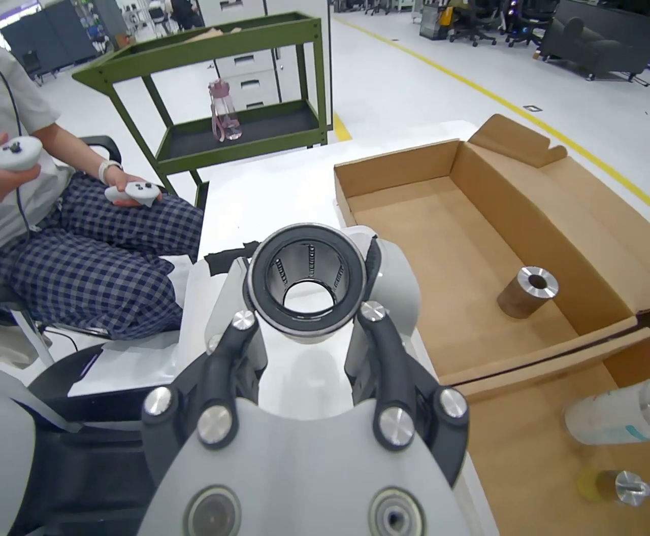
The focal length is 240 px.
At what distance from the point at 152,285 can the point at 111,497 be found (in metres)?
0.43

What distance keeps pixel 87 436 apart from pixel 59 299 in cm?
30.5

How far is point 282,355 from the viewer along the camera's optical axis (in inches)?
11.13

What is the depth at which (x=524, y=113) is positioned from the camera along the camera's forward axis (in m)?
1.74

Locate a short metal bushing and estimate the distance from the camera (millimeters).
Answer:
(528,291), 227 millimeters

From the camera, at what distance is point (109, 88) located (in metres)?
0.66

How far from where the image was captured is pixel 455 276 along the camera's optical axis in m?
0.30

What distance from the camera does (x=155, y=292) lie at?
51.8 centimetres

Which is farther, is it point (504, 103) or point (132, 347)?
point (504, 103)

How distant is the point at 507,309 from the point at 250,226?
1.269ft

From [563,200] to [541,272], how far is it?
0.20 m

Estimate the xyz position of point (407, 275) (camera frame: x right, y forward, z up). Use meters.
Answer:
(0.040, 0.101, -0.007)

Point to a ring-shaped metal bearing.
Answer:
(305, 330)

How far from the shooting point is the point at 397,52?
9.760 feet

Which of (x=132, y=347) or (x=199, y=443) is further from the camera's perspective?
(x=132, y=347)

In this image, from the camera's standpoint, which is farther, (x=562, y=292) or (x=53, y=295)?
(x=53, y=295)

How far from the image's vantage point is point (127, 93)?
2946 millimetres

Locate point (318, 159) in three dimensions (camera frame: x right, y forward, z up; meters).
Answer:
(0.013, 0.514, 0.214)

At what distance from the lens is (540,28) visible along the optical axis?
2.58 metres

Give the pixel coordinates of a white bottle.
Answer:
(610,412)
